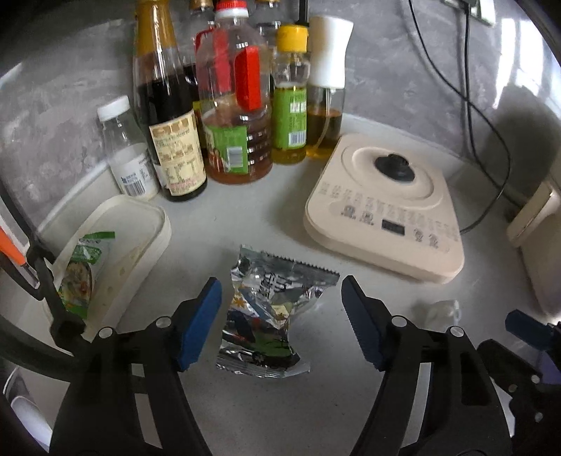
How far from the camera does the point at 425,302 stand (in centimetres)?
15.4

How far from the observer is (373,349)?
6.9 cm

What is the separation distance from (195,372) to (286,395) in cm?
6.6

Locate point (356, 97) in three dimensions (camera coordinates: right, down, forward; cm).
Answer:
(12.1, -20.3, 28.4)

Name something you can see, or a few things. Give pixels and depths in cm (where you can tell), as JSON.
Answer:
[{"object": "green printed sachet", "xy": [86, 270]}, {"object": "cream plastic tray", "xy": [140, 225], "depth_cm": 19.4}, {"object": "crumpled silver foil snack wrapper", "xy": [268, 312], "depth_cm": 11.8}]

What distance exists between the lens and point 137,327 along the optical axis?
0.14m

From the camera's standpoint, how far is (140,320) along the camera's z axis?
0.464 ft

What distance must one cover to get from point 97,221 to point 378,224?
317 mm

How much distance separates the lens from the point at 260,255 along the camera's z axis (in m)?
0.16

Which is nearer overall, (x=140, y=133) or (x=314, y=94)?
(x=140, y=133)

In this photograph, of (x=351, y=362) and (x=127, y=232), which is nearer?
(x=351, y=362)

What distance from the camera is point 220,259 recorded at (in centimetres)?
18.8

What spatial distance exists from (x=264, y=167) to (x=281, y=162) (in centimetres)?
3.6

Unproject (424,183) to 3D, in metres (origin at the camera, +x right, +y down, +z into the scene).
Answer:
(0.187, -0.054, 0.229)

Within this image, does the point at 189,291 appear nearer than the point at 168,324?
No

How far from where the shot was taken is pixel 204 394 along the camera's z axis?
11.0cm

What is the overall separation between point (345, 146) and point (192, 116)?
202 millimetres

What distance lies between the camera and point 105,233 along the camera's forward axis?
163 millimetres
